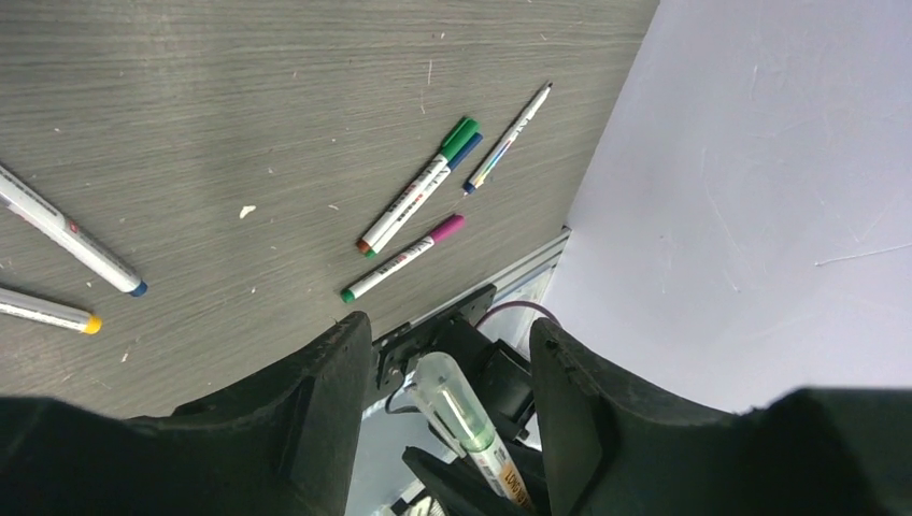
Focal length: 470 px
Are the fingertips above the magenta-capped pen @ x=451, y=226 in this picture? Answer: No.
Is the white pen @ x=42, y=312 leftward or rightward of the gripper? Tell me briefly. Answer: The white pen @ x=42, y=312 lies to the gripper's left.
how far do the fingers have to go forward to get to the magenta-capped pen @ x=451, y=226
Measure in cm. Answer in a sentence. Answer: The along-axis distance from the fingertips to the magenta-capped pen @ x=451, y=226 works out to 23cm.
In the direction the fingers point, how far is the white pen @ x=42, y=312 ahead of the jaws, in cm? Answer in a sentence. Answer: The white pen @ x=42, y=312 lies ahead of the gripper tips, along the gripper axis, by 3cm.
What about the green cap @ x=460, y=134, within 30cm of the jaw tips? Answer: Yes
